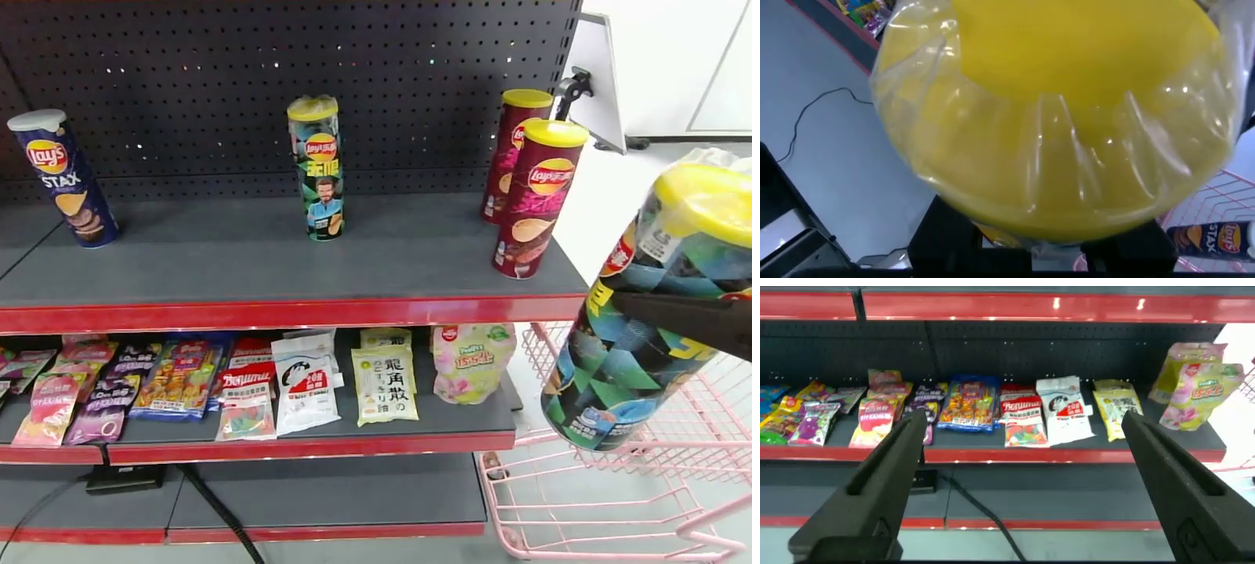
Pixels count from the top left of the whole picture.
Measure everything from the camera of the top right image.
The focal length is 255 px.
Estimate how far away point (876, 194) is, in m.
1.31
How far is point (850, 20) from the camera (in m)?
1.11
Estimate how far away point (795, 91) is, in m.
1.59
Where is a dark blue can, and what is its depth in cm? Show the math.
Pixel: (1216, 237)
Edge pixels: (1210, 223), (1210, 258)
Apparent size = 258 - 223 = 35 px
True size ≈ 6.1 cm
Depth = focal length · true size / apparent size = 255 · 6.1 / 35 = 44.4 cm
